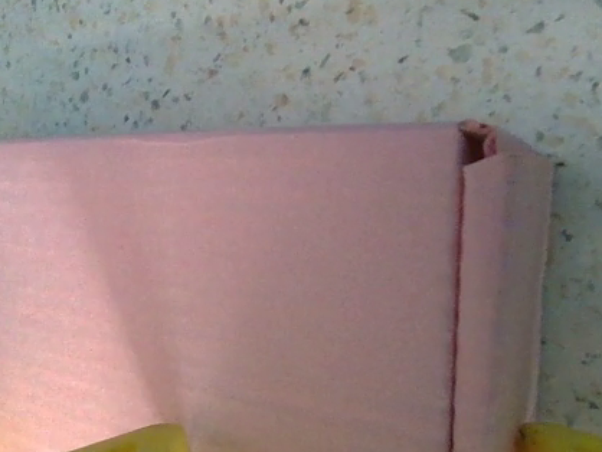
Q1. what's the gap in depth from the spot at pixel 370,258 to the spot at pixel 595,229
Report lengths in mm.
A1. 23

Q2. How far from the camera would you say the spot at pixel 295,169 is, in mm?
A2. 80

Q3. Say whether the spot at pixel 370,426 is located less than 43 millimeters from the camera that shot this. Return a boolean.
A3. False

Q4. What's the distance between the spot at pixel 370,426 and the spot at pixel 595,229, in mm?
A4. 56

Q5. Tell me the distance between the camera and the spot at pixel 208,173. Report lengths in mm.
A5. 89

Q6. dist the spot at pixel 208,173 to the spot at pixel 366,344, in mm?
A6. 36

